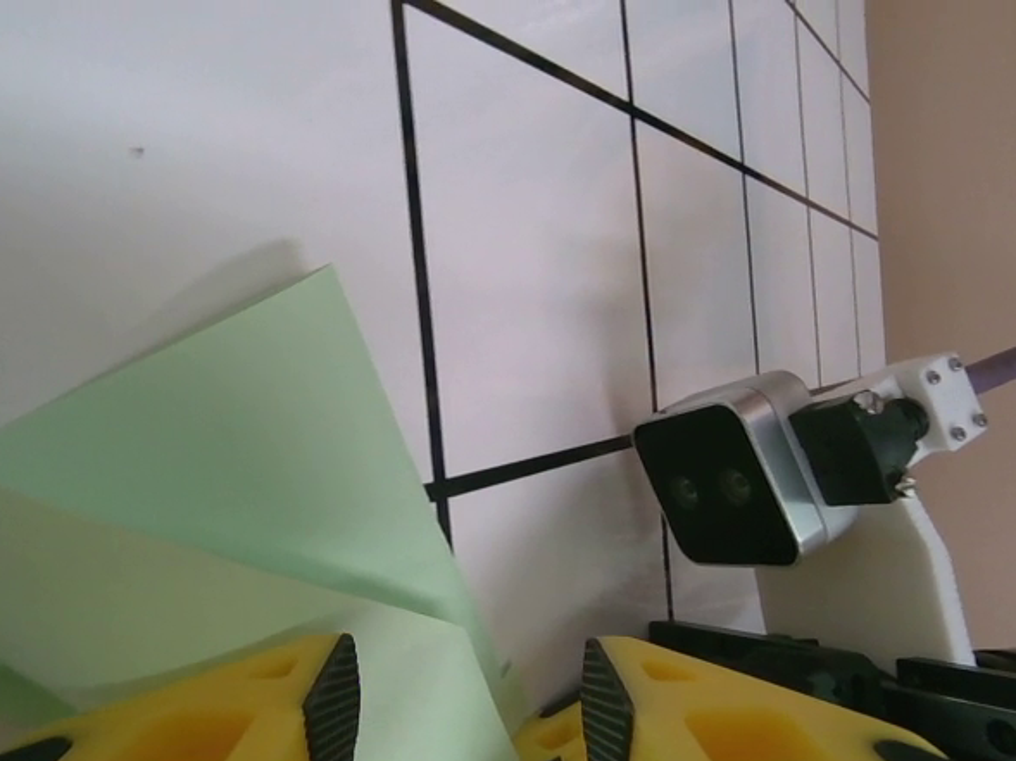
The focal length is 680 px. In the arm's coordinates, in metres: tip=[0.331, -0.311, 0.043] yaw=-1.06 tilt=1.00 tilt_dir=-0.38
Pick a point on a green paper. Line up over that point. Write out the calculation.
Green paper: at (102, 611)
Spot straight below the gripper: (322, 633)
Offset right in the image ≈ -0.035 m
Offset up in the image ≈ 0.008 m
Image right, in the arm's axes = (cos(yaw), sin(yaw)) = (cos(-1.06), sin(-1.06)) = (0.489, -0.872)
Image up, in the arm's axes = (-sin(yaw), cos(yaw)) = (0.872, 0.489)
Move = offset right · image right + offset up · image up = -0.035 · (0.489, -0.872) + 0.008 · (0.872, 0.489) = (-0.010, 0.034) m
Goal = tip + move = (0.331, -0.311) + (-0.010, 0.034) = (0.321, -0.277) m
Distance to move = √((-0.010)² + 0.034²) = 0.035 m
Lined up before the move (within 0.02 m)? 0.035 ≥ 0.02, so no
